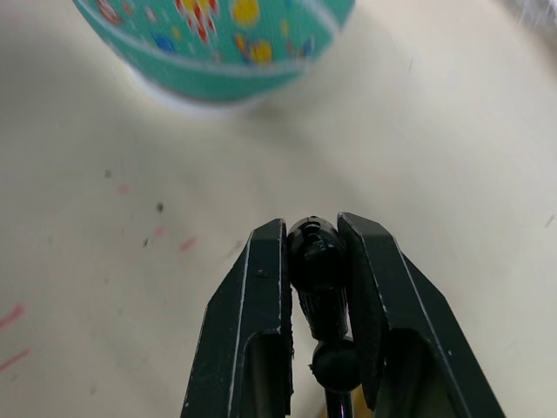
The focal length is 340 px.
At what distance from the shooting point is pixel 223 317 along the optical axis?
0.062m

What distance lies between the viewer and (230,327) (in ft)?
0.199

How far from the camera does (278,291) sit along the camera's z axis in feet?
0.214

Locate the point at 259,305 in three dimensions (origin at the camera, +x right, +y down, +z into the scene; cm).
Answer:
(-0.4, 1.8, 6.3)

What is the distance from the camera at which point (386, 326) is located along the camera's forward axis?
0.060 meters

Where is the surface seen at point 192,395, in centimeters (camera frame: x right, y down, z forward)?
(-1.4, 3.0, 5.3)

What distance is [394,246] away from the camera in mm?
75

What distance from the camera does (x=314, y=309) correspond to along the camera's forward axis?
9.1cm

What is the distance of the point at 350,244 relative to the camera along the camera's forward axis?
0.086 metres

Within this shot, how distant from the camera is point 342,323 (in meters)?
0.091

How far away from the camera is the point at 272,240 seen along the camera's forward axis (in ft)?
0.267
